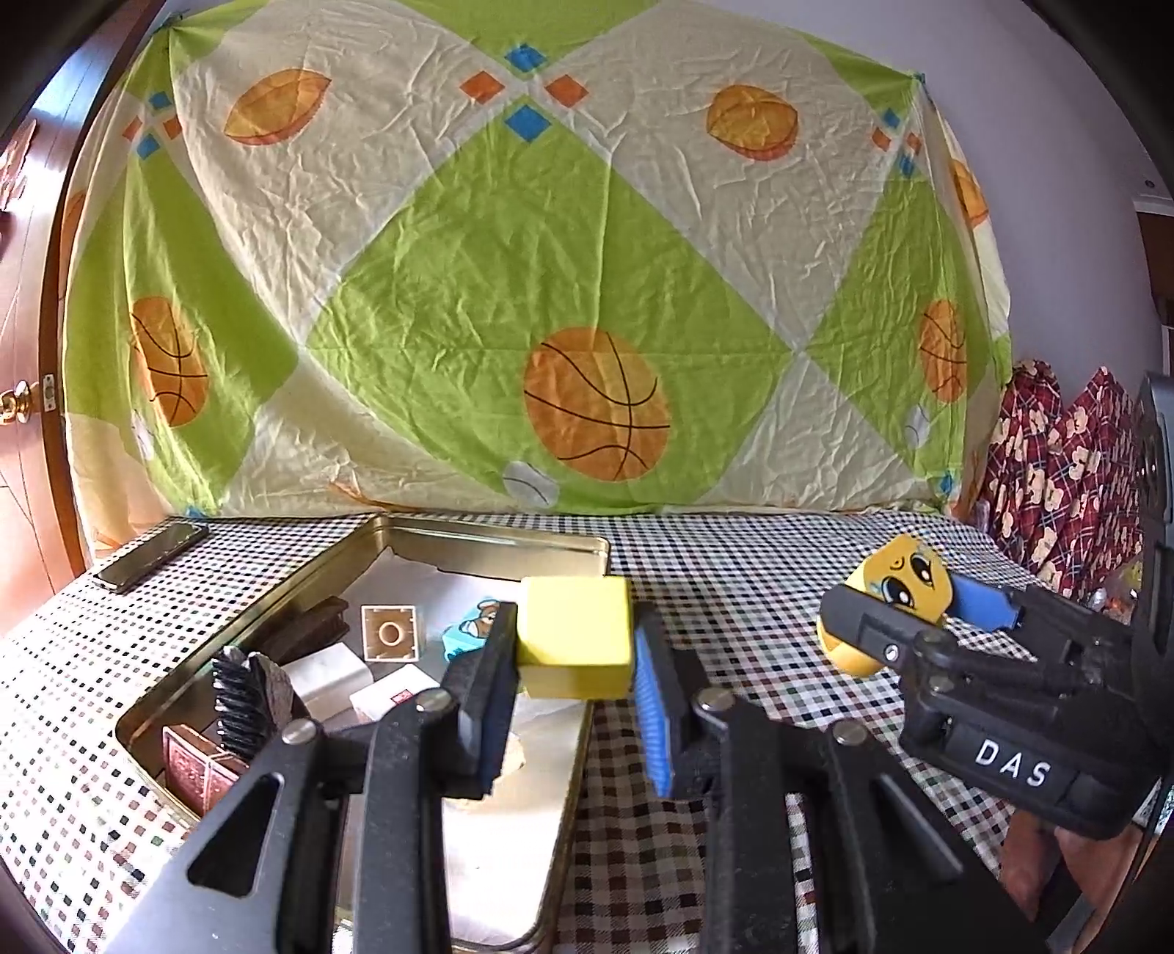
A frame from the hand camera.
Can I get the width of the yellow cube at (x=572, y=621)?
Answer:
2.7 cm
